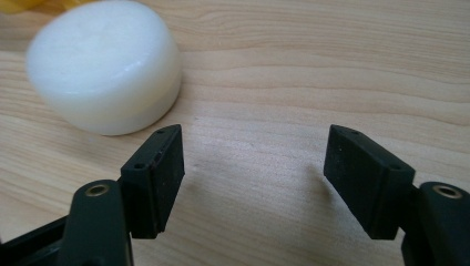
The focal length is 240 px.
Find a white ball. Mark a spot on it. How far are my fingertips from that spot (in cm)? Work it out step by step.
Where the fingertips would meet: pixel (253, 146), depth ≈ 11.2 cm
White ball: pixel (103, 61), depth ≈ 10.0 cm
Forward = object depth - fingertip depth = 10.0 - 11.2 = -1.2 cm
Right of the fingertips ≈ -6.3 cm
Down from the fingertips ≈ -3.6 cm
Total distance = √(forward² + right² + down²) = √((-1.2)² + (-6.3)² + (-3.6)²) = 7.4 cm
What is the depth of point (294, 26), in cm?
16.0
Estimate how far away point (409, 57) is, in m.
0.144
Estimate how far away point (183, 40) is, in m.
0.156
